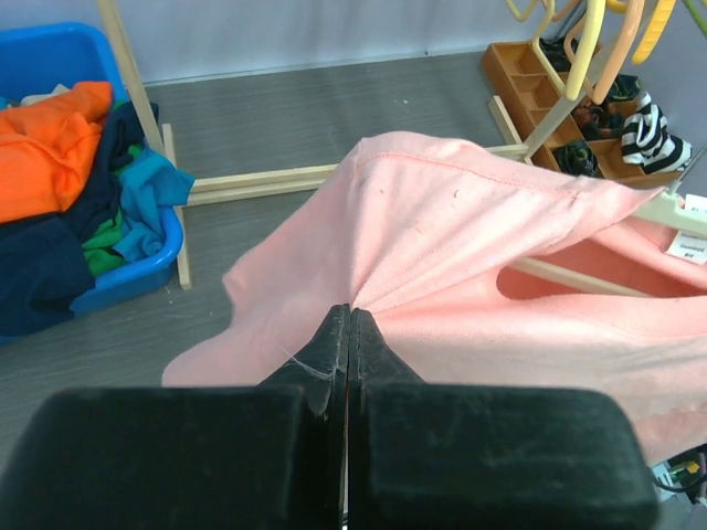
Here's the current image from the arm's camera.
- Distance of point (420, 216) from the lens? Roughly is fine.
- 19 cm
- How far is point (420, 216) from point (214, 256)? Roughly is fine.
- 48 cm
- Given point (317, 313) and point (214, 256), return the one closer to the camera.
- point (317, 313)
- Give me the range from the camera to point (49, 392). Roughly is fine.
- 51 cm
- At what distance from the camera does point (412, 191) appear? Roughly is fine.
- 20 cm
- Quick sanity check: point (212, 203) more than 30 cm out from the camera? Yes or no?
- yes
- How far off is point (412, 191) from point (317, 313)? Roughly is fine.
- 8 cm
